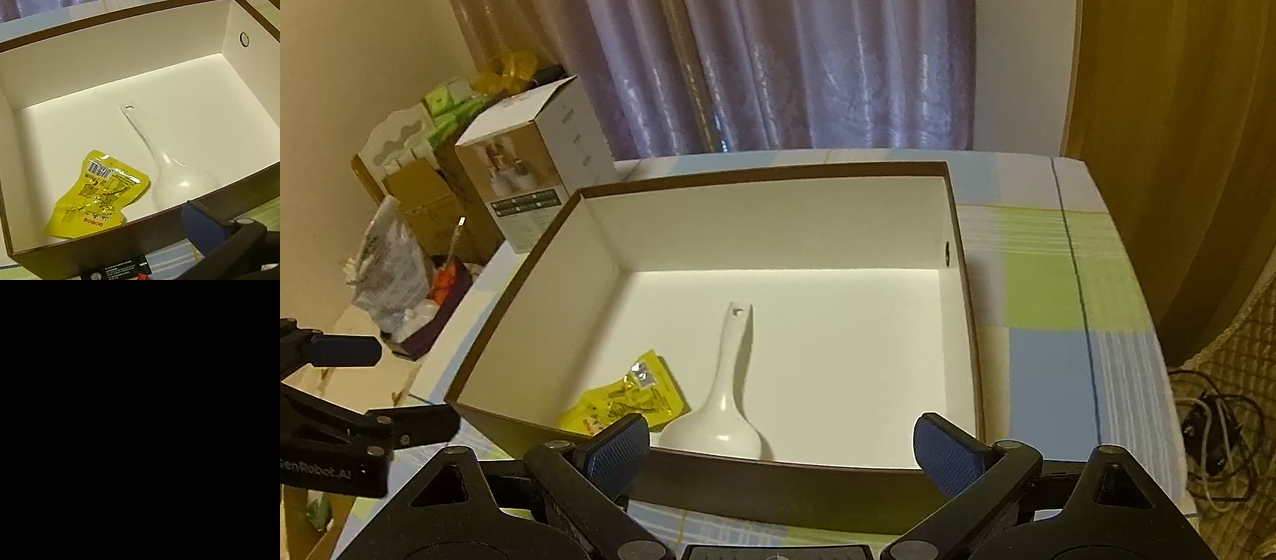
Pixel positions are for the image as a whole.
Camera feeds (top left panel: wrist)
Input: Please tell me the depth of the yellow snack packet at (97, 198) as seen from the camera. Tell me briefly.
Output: 317 millimeters or so.
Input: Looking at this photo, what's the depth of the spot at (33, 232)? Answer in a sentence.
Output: The camera is 286 millimeters from the spot at (33, 232).
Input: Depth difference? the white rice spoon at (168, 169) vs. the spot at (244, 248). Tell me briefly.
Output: 271 millimeters behind.
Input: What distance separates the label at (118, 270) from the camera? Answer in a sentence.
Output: The label at (118, 270) sits about 291 millimeters away.
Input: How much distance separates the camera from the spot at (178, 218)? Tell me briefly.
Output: About 237 millimeters.
